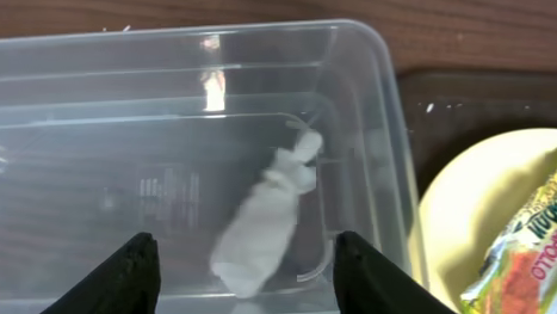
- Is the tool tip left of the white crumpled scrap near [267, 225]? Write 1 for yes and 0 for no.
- 1
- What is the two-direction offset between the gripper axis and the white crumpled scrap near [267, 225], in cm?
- right: 1.6 centimetres, down: 9.5 centimetres
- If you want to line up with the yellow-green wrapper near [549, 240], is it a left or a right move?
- right
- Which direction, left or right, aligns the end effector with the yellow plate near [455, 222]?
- right
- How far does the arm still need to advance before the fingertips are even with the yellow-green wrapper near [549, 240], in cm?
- 10.0 centimetres
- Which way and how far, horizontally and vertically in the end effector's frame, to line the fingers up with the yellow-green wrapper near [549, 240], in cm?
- right: 18.1 centimetres, down: 9.3 centimetres
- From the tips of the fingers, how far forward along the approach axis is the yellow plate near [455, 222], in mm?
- 111 millimetres
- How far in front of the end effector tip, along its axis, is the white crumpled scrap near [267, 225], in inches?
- 4.6 inches
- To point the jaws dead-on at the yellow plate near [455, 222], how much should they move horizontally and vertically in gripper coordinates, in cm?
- right: 13.0 centimetres, down: 9.0 centimetres
